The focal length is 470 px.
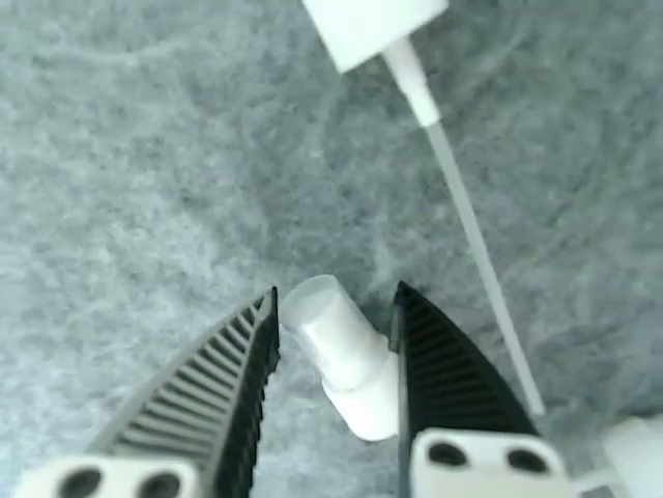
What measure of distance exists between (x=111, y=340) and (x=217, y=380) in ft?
0.205

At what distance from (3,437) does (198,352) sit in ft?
0.330

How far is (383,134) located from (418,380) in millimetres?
64

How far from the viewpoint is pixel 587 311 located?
0.145m

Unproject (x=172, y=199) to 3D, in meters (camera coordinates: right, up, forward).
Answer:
(-0.043, 0.014, 0.128)

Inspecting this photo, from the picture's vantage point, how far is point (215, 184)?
12.7 cm

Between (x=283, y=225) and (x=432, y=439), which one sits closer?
(x=432, y=439)

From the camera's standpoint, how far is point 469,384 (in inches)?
3.68

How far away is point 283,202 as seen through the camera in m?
0.129

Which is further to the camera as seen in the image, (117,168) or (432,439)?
(117,168)

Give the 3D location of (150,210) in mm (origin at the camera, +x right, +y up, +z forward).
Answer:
(-50, 11, 129)

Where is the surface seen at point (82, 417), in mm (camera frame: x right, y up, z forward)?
(-80, -53, 152)

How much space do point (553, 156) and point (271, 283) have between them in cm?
8.6

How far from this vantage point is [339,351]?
120mm

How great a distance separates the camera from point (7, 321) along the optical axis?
139 millimetres

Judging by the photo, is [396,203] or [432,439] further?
[396,203]

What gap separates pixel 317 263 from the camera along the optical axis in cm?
13.5

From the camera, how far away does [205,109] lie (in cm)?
12.0

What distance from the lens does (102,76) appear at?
11.6cm

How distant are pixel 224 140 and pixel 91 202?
0.133ft

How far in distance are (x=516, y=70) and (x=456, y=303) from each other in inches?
2.62
